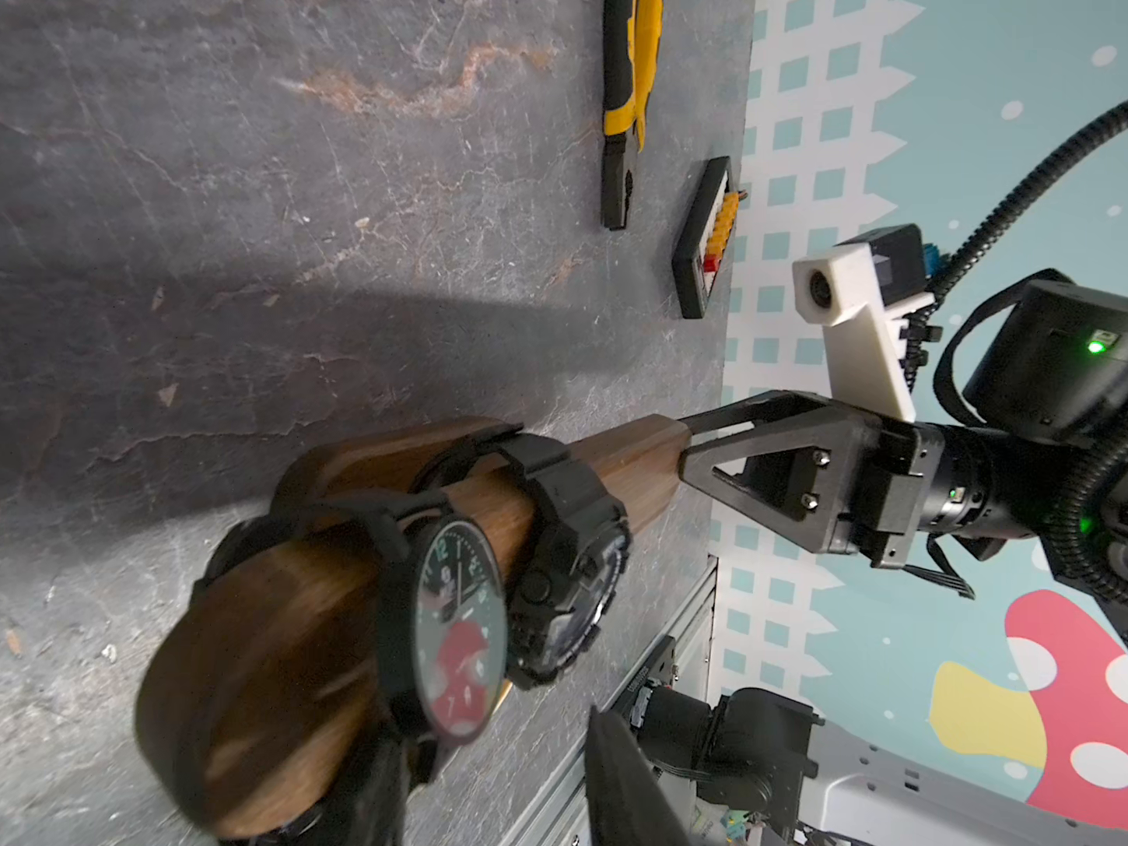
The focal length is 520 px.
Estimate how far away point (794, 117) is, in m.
0.626
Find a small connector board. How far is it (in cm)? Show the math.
Position in the image: (704, 238)
Edge pixels: (682, 311), (729, 159)
Apparent size = √((729 − 682)² + (311 − 159)²) = 159 px
True size ≈ 15.2 cm
Depth = focal length × true size / apparent size = 520 × 15.2 / 159 = 49.7 cm
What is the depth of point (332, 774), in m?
0.097
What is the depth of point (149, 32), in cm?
13.2
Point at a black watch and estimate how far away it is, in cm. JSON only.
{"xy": [564, 588], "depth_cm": 13.6}
